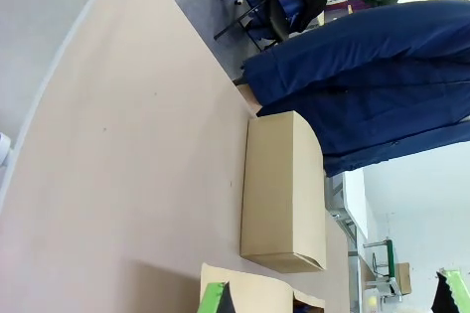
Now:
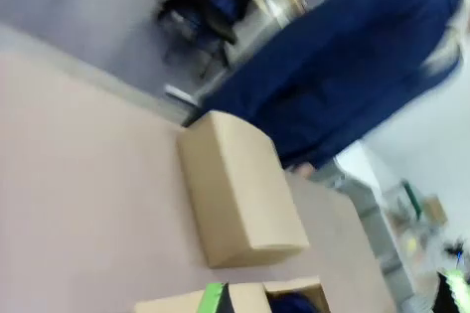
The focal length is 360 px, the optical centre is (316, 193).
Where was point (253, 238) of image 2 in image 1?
[295, 244]
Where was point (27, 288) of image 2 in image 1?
[82, 205]
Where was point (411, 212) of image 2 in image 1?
[382, 272]
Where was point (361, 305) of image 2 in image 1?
out of view
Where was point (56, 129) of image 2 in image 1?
[161, 58]
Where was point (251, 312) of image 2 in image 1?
[280, 312]
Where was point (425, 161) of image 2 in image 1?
[408, 229]
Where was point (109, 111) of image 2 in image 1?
[207, 67]
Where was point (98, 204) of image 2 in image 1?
[174, 151]
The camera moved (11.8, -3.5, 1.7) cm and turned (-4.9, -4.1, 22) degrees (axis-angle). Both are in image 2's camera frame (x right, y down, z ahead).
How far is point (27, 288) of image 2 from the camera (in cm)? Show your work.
In image 1: (82, 205)
Lens distortion: too large to triangulate
Depth ~ 26.3 cm
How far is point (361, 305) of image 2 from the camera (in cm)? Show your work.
In image 1: out of view, so can't triangulate
Depth ~ 92.8 cm
